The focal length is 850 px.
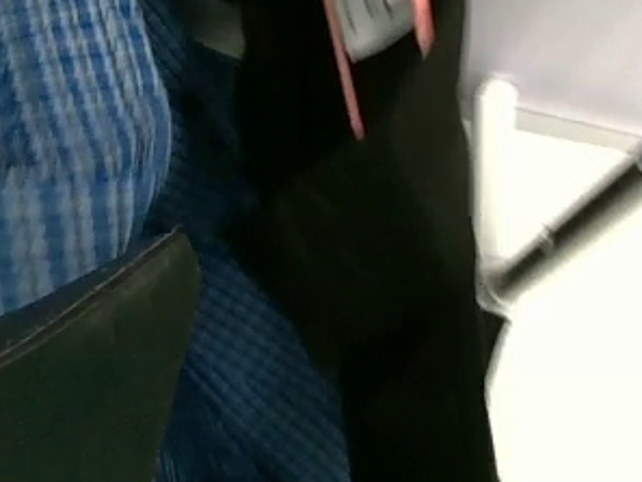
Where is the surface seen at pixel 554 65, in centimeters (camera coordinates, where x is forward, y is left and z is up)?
(64.3, -18.5, 13.9)

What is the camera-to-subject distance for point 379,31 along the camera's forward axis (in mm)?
230

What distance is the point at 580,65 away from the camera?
2.092ft

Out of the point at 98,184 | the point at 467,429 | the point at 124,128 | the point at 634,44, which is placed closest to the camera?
the point at 98,184

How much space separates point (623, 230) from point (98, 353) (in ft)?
2.043

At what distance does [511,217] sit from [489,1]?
0.173m

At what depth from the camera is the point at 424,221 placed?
21.7 cm

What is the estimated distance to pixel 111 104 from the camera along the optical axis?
22.1 cm

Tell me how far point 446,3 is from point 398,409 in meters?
0.127

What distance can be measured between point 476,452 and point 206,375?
234 mm

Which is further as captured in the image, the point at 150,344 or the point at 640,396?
the point at 640,396

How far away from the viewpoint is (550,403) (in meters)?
0.608

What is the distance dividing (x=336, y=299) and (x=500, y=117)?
44.7 centimetres

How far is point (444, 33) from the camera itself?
19.8 centimetres

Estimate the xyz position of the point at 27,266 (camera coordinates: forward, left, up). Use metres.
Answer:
(0.184, 0.059, -0.005)

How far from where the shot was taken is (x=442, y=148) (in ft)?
0.689

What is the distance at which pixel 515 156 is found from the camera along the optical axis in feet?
2.233

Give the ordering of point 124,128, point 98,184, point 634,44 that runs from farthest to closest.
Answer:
point 634,44 > point 124,128 > point 98,184

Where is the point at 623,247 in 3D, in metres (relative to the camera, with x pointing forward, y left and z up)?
(0.668, -0.248, -0.006)

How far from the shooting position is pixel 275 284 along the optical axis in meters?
0.272

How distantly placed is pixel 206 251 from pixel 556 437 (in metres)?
0.297

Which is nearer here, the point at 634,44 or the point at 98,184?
the point at 98,184

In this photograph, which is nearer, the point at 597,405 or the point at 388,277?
the point at 388,277
